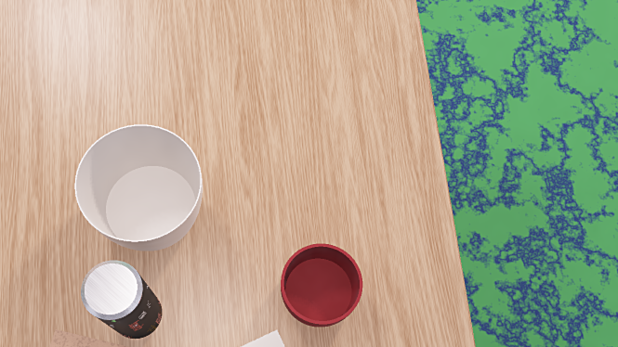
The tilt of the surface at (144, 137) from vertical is 5 deg.
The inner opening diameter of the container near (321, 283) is 8 centimetres.
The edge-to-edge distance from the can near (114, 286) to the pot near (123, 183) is 3 centimetres.
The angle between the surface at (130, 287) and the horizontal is 0 deg.
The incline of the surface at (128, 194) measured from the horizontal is 0 deg.
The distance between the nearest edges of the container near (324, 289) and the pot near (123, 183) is 10 centimetres.
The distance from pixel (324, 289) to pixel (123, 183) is 25 centimetres.
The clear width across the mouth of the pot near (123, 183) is 12 centimetres.
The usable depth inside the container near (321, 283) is 4 centimetres.
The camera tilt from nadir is 22 deg.
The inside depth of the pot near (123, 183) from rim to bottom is 8 centimetres.
